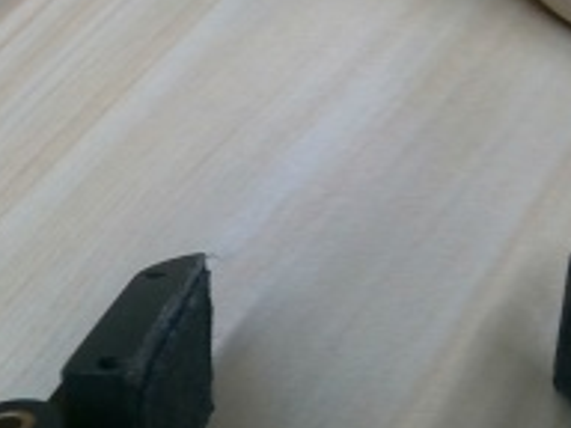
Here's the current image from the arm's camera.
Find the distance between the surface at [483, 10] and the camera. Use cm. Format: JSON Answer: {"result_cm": 14}
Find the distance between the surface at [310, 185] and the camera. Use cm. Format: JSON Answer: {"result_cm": 13}
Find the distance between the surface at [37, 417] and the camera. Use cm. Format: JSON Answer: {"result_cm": 6}
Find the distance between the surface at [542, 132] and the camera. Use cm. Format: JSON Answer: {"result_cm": 13}
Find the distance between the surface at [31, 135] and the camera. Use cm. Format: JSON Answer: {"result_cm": 14}
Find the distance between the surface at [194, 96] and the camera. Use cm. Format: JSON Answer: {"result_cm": 14}
